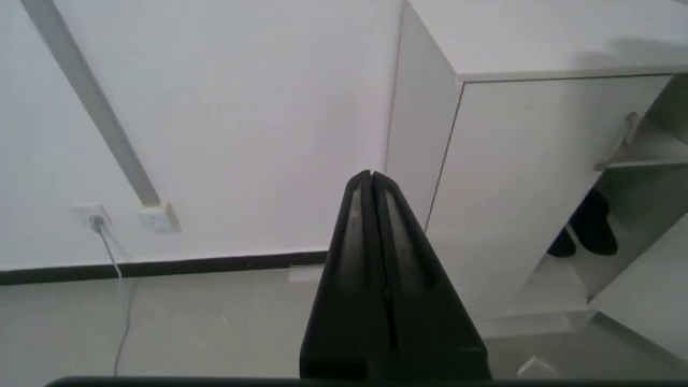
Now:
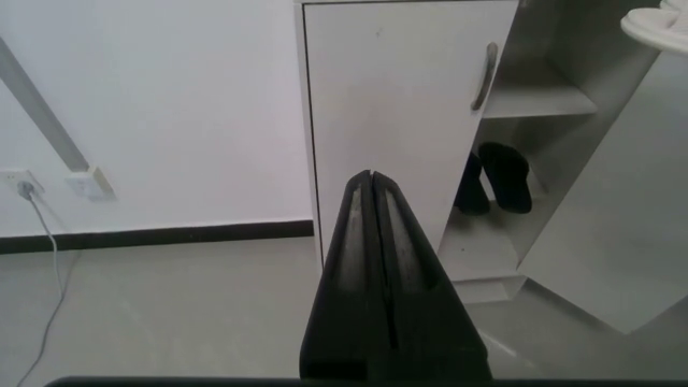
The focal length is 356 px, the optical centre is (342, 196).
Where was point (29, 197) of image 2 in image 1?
[99, 230]
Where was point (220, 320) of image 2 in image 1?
[288, 352]
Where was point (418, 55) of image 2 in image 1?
[558, 125]
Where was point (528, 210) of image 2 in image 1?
[613, 252]
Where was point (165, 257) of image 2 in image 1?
[224, 285]
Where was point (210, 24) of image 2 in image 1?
[303, 69]
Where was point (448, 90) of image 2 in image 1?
[577, 155]
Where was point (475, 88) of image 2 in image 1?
[603, 151]
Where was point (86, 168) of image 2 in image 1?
[157, 203]
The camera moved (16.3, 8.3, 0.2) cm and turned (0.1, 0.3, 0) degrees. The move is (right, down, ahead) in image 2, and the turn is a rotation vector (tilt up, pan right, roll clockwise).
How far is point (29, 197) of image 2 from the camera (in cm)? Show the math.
Match in image 1: (99, 230)
Lens distortion: small
Corrected for the turn = (99, 230) rotated by (-0.1, -0.3, 0) degrees = (96, 231)
Parallax in x = 96 - 29 = 67 px
Pixels from centre = 96 - 342 = -246 px
Depth = (focal length × move right - pixels from centre × move ahead) / parallax = (356 × 16.3 - (-246) × 0.2) / 67 = (5802.8 - (-49.2)) / 67 = 5852 / 67 = 87.3 cm
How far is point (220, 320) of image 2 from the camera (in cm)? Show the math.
Match in image 1: (288, 352)
Lens distortion: small
Corrected for the turn = (288, 352) rotated by (-0.1, -0.3, 0) degrees = (286, 353)
Parallax in x = 286 - 220 = 66 px
Pixels from centre = 286 - 342 = -56 px
Depth = (focal length × move right - pixels from centre × move ahead) / parallax = (356 × 16.3 - (-56) × 0.2) / 66 = (5802.8 - (-11.2)) / 66 = 5814 / 66 = 88.1 cm
